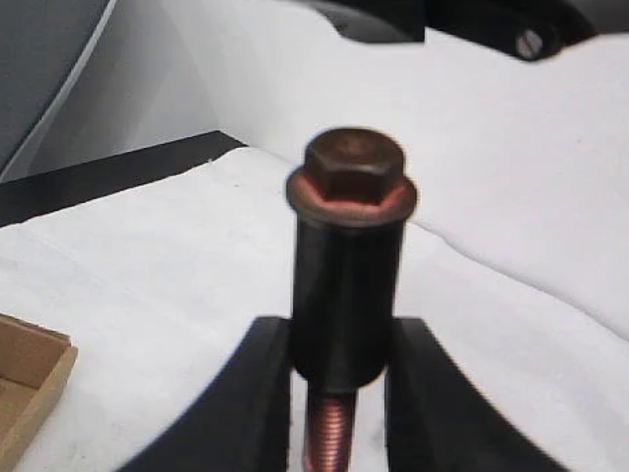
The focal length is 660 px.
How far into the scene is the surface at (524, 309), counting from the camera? approx. 0.726 m
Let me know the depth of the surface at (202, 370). approx. 0.491 m
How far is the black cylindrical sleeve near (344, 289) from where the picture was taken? approx. 0.105 m
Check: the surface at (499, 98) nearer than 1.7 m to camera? yes
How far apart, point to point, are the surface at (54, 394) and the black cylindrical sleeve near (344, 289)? approx. 0.343 m
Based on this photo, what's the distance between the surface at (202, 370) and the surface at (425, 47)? approx. 0.429 m
